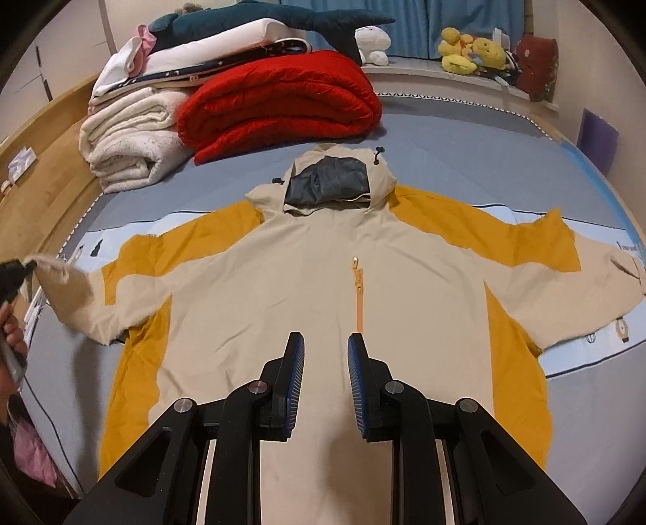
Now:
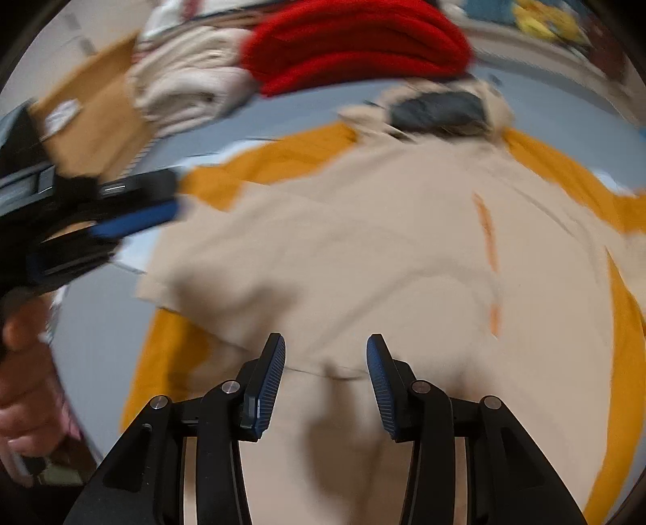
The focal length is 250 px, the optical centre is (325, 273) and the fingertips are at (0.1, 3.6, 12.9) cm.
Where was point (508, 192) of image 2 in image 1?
[383, 252]
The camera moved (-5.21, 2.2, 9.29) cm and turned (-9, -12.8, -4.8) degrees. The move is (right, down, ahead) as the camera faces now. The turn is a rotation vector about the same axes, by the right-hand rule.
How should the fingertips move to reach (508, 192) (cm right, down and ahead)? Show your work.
Match in image 1: (383, 252)
Lens distortion: too large to triangulate
Depth by eye ~ 22.1 cm
Right of the camera ~ 21.4 cm
Down from the camera ~ -9.4 cm
From the fingertips = (right, down, depth) - fingertips = (21.4, -9.4, 22.1) - (0.1, 3.6, 12.9) = (21.3, -13.0, 9.2) cm
Between the fingers? no
